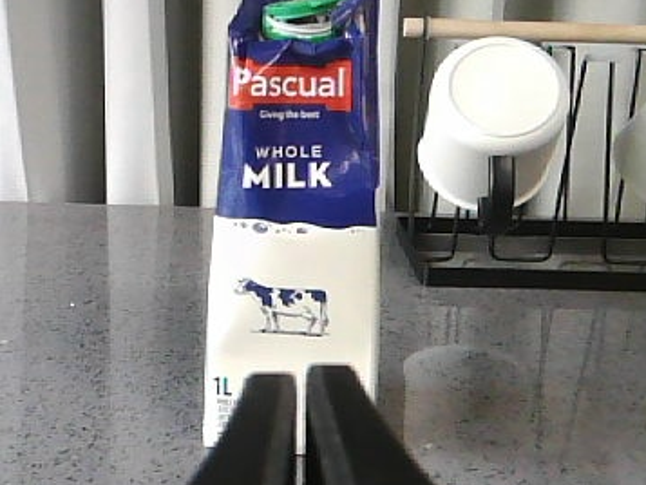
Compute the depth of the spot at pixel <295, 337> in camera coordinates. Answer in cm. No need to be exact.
38cm
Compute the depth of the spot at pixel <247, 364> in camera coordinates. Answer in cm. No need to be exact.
38cm
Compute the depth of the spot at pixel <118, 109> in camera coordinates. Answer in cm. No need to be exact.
77cm
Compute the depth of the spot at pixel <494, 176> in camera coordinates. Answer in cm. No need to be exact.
57cm
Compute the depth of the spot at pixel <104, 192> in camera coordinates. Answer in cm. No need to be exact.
83cm
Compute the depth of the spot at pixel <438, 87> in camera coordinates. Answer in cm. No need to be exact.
57cm
